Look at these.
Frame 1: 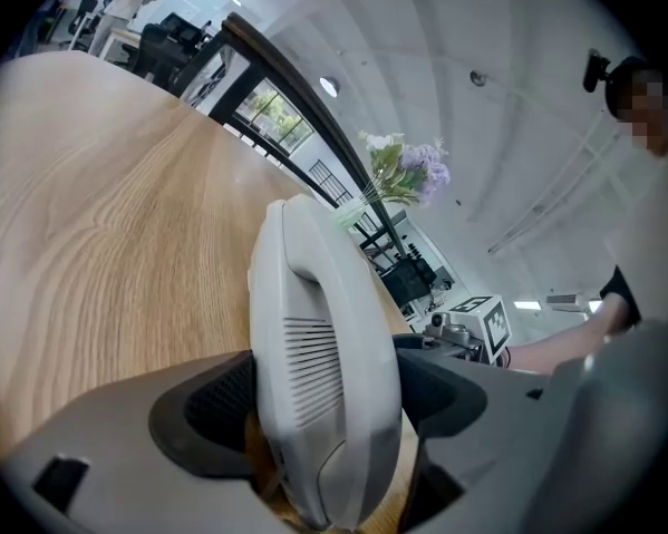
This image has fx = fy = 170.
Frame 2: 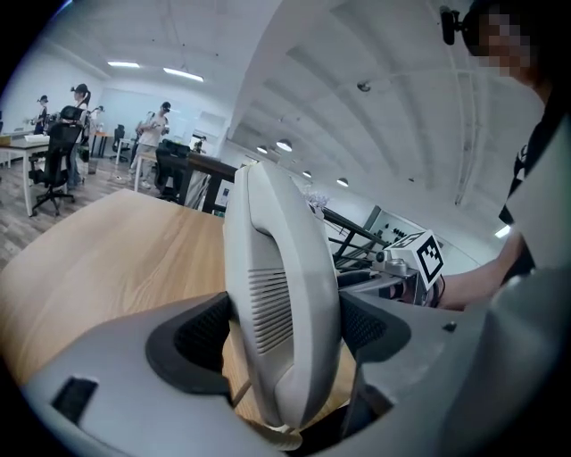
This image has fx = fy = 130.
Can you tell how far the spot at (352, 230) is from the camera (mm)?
1381 mm.

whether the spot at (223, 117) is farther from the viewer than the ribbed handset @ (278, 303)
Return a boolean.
True

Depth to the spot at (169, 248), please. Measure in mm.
326 mm.

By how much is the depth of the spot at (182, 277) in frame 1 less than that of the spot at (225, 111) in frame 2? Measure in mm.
3388 mm.

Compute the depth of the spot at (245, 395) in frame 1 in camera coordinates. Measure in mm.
82 mm.

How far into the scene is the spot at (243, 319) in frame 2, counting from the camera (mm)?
86 mm.

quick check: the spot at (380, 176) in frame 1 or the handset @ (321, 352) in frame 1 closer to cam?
The handset @ (321, 352) in frame 1.

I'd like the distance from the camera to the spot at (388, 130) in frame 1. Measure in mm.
4237 mm.

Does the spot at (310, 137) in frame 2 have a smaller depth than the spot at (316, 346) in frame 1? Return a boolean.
False

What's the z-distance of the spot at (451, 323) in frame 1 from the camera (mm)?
203 mm.

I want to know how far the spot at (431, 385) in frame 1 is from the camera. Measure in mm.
69 mm.

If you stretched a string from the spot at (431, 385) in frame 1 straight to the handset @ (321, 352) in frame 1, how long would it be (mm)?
65 mm.

